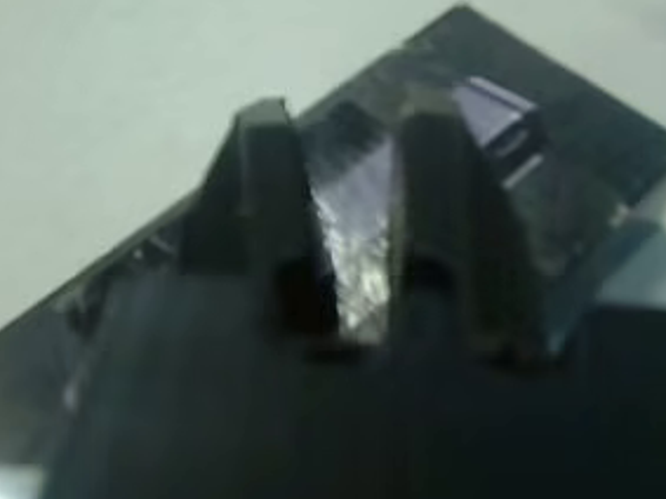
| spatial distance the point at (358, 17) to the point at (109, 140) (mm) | 66 |
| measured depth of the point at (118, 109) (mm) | 164 |
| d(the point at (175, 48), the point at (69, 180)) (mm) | 43 |
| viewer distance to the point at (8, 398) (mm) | 107 |
